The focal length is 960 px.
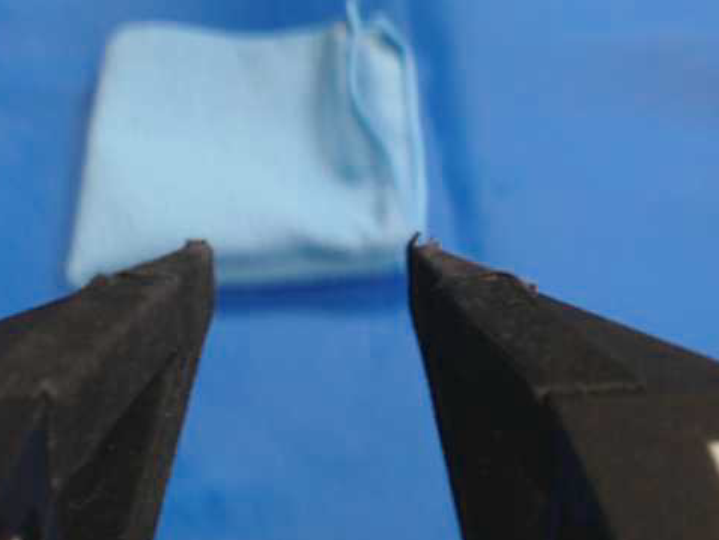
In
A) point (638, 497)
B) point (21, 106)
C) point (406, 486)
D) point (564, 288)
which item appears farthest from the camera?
point (21, 106)

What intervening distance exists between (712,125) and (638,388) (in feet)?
1.278

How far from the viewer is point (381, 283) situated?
1.314ft

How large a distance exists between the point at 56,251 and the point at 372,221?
0.137 metres

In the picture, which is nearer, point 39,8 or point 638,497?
point 638,497

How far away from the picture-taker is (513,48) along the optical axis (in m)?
0.490

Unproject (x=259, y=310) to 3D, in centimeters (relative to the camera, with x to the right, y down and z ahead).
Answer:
(-4.1, 1.7, 39.2)

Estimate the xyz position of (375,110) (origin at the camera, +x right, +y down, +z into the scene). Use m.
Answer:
(0.008, -0.077, 0.461)

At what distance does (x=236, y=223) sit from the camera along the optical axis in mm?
403

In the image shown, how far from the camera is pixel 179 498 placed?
1.134ft

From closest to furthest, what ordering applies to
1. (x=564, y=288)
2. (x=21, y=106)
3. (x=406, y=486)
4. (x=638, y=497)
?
(x=638, y=497)
(x=564, y=288)
(x=406, y=486)
(x=21, y=106)

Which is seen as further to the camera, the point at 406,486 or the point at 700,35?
the point at 700,35

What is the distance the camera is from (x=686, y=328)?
0.116 m

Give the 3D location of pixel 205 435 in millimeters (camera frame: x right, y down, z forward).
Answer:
(-58, 62, 359)

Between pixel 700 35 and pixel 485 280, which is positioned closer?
pixel 485 280

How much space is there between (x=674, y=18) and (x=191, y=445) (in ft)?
1.102

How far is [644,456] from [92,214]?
0.348m

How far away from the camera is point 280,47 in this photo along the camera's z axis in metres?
0.478

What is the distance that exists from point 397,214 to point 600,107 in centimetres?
12.3

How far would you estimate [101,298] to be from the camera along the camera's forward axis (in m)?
0.139

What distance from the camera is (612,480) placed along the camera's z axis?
0.096m

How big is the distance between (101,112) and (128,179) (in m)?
0.047

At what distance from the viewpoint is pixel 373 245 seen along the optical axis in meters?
0.401
